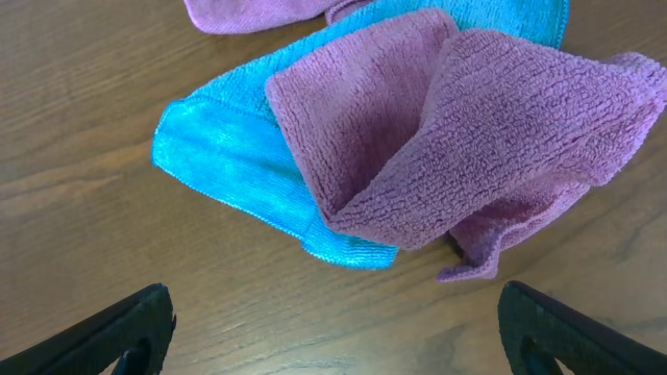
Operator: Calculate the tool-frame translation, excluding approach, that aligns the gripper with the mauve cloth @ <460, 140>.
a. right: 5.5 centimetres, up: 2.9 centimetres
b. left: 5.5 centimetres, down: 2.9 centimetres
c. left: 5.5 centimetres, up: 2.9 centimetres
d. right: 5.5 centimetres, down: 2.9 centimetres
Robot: a
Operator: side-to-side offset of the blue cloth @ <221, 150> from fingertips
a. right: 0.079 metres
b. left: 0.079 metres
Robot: b
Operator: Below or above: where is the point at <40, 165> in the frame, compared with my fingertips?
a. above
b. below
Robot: a
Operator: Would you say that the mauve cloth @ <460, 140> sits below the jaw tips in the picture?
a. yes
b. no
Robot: b
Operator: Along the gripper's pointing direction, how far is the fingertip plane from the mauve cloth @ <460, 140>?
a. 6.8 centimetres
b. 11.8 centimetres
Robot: a
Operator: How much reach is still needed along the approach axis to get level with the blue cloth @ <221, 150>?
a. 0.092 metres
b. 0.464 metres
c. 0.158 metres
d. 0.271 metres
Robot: c
